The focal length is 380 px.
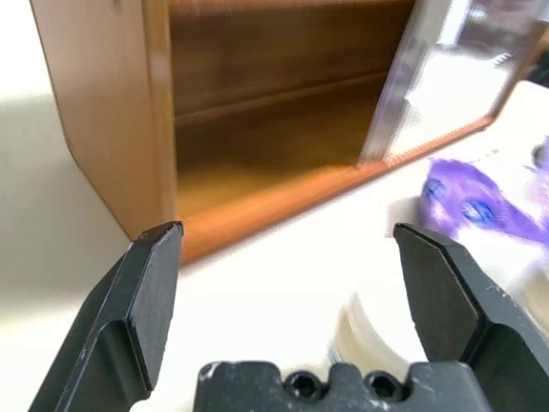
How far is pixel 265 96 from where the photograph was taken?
404 millimetres

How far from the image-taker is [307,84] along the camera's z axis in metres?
0.434

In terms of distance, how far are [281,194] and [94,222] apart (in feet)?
0.436

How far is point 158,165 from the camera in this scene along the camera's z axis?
17.5cm

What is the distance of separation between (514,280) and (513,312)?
0.670 ft

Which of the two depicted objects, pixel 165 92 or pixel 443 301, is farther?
pixel 165 92

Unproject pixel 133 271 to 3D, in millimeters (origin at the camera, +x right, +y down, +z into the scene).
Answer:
(-30, 14, 78)

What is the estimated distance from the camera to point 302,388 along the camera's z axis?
64mm

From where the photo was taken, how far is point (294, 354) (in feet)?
0.639

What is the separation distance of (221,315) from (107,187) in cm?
11.9

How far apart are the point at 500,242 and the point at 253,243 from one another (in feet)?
0.515

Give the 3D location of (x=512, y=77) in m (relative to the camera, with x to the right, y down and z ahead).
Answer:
(0.269, -0.145, 0.429)

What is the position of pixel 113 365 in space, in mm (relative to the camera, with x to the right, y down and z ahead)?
(-30, 30, 68)

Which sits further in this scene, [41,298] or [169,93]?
[41,298]

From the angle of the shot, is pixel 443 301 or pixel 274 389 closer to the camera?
pixel 274 389

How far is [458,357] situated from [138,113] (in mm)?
153

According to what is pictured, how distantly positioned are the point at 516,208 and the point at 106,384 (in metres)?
0.247

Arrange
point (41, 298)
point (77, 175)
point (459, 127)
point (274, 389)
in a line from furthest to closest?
point (459, 127)
point (77, 175)
point (41, 298)
point (274, 389)

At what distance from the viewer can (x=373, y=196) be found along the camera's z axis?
0.320 metres

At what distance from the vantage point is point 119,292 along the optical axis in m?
0.073

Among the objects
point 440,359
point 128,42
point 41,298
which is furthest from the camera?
point 41,298

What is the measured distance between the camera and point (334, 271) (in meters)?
0.246

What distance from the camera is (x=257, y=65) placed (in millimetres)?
372
